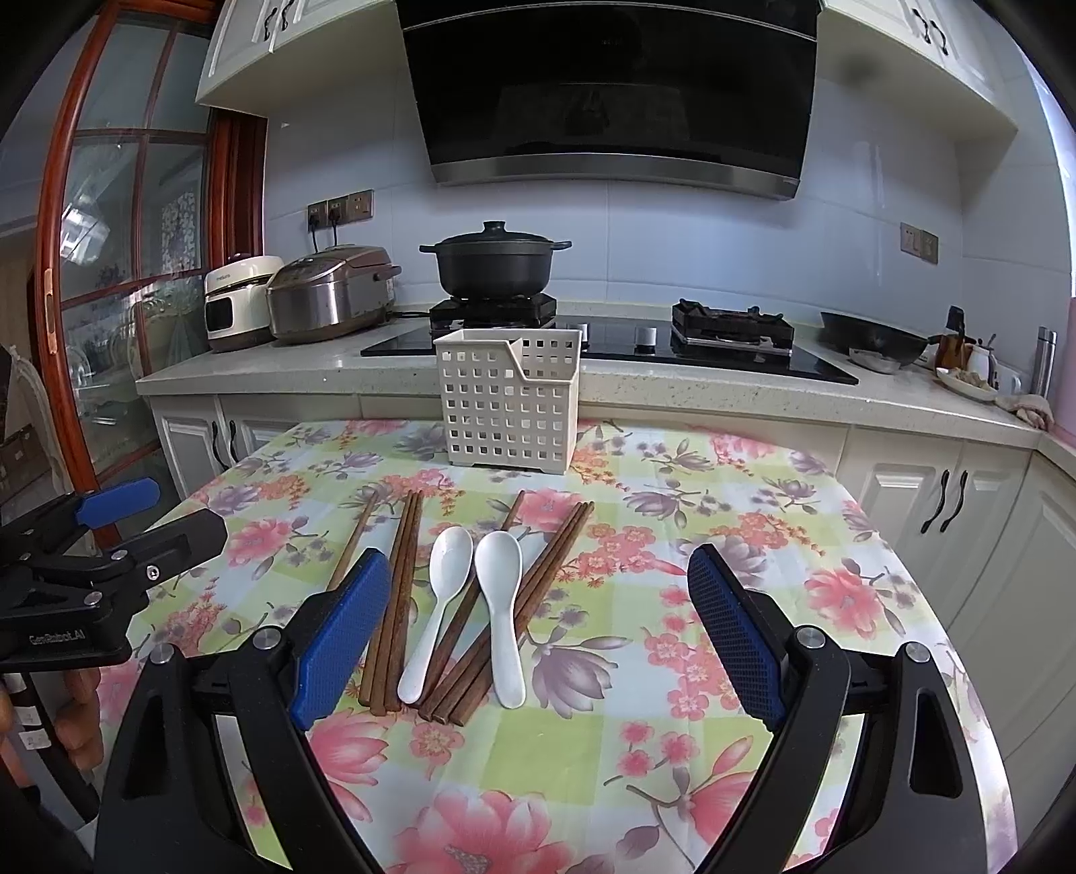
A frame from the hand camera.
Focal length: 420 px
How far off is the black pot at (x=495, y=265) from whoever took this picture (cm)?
67.9 cm.

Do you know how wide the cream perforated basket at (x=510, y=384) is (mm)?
147 mm.

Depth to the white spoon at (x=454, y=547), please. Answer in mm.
312 mm.

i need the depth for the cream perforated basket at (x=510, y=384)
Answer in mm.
424 mm.

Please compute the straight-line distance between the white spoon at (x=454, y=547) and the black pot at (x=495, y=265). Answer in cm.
54.0 cm.

